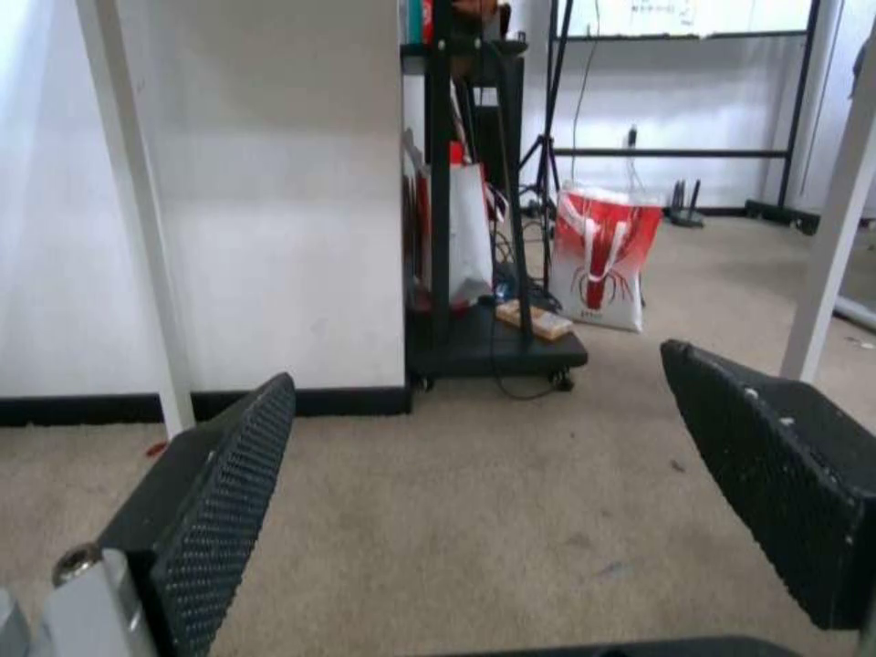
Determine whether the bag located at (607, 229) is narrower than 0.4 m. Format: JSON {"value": true}
